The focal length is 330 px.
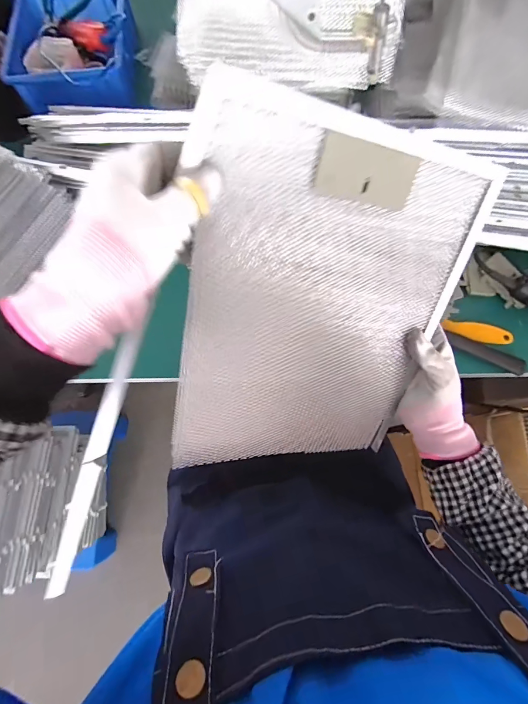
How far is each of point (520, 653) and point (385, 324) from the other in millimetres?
254

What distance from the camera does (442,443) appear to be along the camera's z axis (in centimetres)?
37.2

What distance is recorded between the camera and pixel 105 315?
181 millimetres

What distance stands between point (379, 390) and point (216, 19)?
485 millimetres

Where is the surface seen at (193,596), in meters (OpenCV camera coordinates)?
(-0.046, 0.161, 0.220)

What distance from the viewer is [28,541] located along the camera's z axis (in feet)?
1.989

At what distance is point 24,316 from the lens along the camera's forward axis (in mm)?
160

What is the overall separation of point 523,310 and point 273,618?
0.516m

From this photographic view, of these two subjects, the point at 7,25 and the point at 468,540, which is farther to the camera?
the point at 7,25

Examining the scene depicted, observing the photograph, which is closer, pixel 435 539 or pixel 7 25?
pixel 435 539

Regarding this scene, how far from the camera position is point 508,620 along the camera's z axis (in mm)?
208

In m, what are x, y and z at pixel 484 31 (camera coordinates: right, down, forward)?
(0.271, -0.394, 0.411)

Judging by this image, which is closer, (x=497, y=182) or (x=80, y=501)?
(x=497, y=182)

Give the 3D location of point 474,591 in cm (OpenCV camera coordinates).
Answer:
(14.3, 16.3, 22.7)

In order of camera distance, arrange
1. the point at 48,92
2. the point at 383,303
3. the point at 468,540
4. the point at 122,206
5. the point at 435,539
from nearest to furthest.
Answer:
the point at 122,206, the point at 435,539, the point at 383,303, the point at 468,540, the point at 48,92

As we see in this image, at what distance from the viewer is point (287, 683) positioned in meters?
0.171

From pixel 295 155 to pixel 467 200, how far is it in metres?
0.168

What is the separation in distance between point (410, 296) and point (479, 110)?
294mm

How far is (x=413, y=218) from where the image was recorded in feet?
0.953

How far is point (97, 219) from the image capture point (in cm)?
17.4

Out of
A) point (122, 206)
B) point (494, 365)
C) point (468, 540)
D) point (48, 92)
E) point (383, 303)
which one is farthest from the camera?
point (48, 92)

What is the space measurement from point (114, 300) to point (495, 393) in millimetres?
1002

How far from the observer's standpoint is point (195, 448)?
1.145ft
